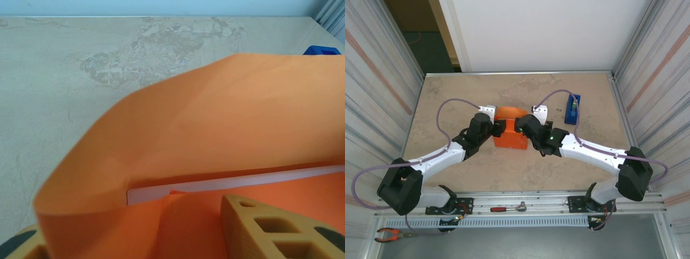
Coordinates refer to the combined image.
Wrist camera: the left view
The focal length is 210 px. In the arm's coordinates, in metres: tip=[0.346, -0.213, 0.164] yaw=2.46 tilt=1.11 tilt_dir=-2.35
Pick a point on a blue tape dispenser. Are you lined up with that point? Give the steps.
Blue tape dispenser: pixel (321, 50)
Spot straight below the gripper: (142, 248)
Error right in the image ≈ 0.285 m
Error up in the image ≈ 0.307 m
Image right, in the arm's axes = (cos(yaw), sin(yaw)) = (cos(2.46), sin(2.46)) = (-0.777, 0.630)
Image up, in the arm's axes = (-sin(yaw), cos(yaw)) = (-0.630, -0.777)
Move = error right · image right + error up · image up = 0.285 · (-0.777, 0.630) + 0.307 · (-0.630, -0.777) = (-0.415, -0.059) m
New position = tip + move = (0.346, -0.213) + (-0.415, -0.059) = (-0.069, -0.272) m
Distance to move = √((-0.415)² + (-0.059)²) = 0.419 m
Lined up (within 0.02 m)? 0.419 ≥ 0.02, so no
